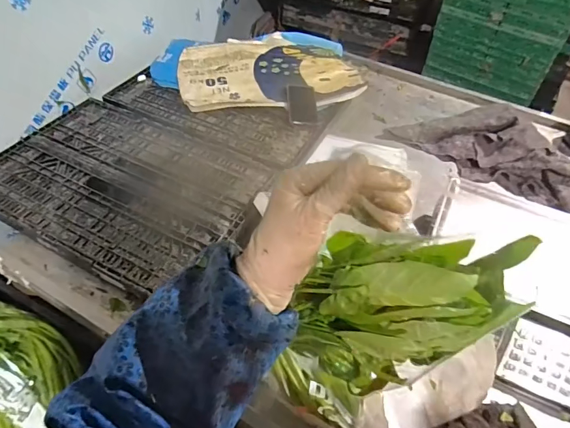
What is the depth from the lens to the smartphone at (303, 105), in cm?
106.5
